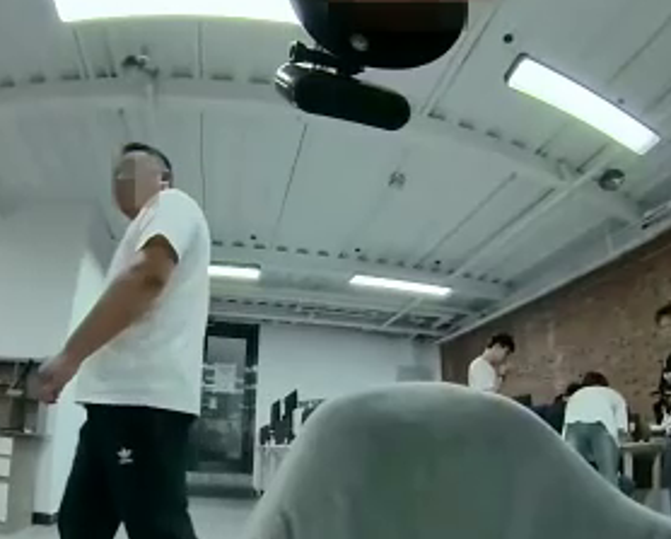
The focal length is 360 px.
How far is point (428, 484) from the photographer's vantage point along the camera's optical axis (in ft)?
0.966

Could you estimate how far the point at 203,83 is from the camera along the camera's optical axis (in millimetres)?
2140

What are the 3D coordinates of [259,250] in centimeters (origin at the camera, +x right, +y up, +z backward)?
(-82.4, 23.1, -403.1)

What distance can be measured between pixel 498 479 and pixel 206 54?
2.446 meters

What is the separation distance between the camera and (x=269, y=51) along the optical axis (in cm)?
209.5

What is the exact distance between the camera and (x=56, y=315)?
2.357 meters

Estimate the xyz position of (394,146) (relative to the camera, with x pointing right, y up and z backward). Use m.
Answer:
(0.455, 0.933, -2.873)

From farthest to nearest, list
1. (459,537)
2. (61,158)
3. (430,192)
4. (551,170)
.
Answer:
(430,192), (551,170), (61,158), (459,537)

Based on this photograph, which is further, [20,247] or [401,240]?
[401,240]

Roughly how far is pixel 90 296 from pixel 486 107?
137.18 inches

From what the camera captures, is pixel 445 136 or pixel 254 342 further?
pixel 254 342

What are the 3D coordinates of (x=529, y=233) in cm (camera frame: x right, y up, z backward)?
(201.6, 44.1, -383.5)

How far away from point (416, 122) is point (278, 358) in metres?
3.134

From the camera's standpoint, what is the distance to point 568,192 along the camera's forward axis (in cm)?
291.8

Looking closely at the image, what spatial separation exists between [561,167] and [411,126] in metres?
1.381

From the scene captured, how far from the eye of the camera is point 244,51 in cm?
207.0

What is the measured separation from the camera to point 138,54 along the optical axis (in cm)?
193.1

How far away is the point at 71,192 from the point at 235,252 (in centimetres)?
178.3

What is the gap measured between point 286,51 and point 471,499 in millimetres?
2378

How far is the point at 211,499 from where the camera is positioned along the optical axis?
3527mm

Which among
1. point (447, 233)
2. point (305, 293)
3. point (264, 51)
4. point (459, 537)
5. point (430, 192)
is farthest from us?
point (305, 293)

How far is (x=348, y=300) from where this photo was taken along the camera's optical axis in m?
4.708

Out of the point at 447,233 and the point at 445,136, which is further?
the point at 447,233
